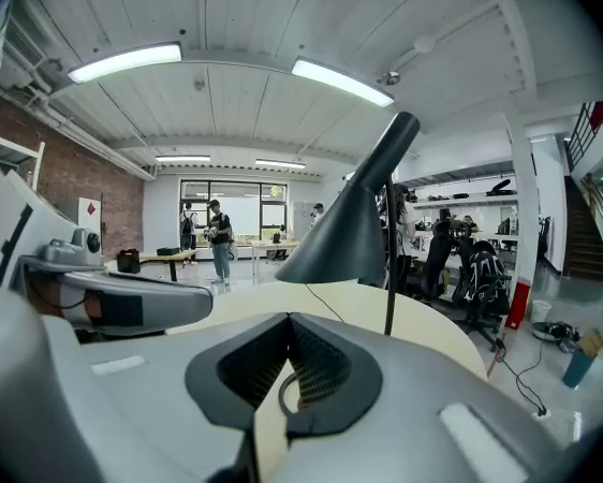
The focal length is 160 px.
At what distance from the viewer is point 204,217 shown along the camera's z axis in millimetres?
3473

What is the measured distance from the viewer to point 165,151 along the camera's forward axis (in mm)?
2357

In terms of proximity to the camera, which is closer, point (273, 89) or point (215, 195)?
point (273, 89)

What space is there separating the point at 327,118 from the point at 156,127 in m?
2.591

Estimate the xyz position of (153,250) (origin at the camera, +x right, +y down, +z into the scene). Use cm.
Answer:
(-364.6, 25.6, 314.9)

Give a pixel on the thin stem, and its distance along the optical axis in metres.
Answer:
(392, 275), 0.203 metres

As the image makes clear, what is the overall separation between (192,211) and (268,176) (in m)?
2.031

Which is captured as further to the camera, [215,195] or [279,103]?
[215,195]

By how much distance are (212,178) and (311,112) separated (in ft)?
9.012

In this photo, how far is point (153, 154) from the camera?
2.289 m

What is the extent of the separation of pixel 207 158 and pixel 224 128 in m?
0.670

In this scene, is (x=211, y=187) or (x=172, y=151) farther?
(x=211, y=187)

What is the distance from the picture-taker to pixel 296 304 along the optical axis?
59.8 centimetres

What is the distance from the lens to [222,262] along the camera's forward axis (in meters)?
2.377

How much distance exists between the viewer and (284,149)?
2682 mm

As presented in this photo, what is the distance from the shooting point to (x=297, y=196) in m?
4.027

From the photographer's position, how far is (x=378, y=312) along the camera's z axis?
514 mm

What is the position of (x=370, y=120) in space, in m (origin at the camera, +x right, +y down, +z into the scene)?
(1.014, -1.713, 1.915)
